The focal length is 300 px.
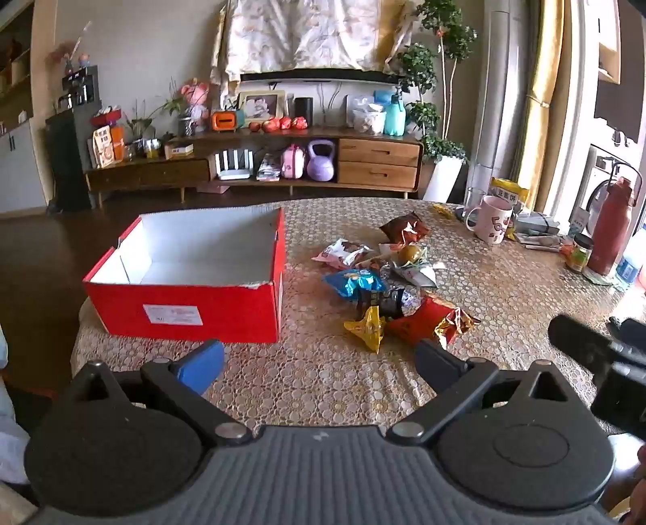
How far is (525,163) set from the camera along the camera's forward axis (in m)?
1.45

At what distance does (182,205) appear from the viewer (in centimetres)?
196.9

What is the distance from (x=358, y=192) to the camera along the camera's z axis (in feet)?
6.85

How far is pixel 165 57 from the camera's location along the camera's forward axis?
1635 mm

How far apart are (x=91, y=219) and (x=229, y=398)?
2.35 meters

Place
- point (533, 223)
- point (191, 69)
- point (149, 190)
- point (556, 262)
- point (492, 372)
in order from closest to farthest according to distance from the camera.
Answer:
1. point (492, 372)
2. point (556, 262)
3. point (533, 223)
4. point (191, 69)
5. point (149, 190)

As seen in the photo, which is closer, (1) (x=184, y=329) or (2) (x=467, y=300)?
(1) (x=184, y=329)

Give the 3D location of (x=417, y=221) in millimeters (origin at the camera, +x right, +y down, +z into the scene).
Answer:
(200, -99, 592)

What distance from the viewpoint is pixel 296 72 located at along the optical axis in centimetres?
167.8

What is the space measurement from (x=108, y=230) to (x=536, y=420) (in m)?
2.27

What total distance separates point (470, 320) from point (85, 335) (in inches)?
23.17

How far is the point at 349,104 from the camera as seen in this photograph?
1.85 m

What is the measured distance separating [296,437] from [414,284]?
1.598 ft

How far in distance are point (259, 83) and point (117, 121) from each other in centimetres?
126.4

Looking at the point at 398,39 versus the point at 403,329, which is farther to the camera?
the point at 398,39

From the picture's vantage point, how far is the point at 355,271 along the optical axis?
48.8 centimetres

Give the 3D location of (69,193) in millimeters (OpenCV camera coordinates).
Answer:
(-2183, -665, 1906)

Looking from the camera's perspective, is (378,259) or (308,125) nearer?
(378,259)

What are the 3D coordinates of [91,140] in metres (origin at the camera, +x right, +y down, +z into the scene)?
(-1.770, -1.002, 1.693)

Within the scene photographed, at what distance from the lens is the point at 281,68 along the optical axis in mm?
1664

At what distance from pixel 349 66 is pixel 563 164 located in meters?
1.47

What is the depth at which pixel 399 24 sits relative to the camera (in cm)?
142.0

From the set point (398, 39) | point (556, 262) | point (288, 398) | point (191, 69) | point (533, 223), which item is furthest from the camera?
point (191, 69)
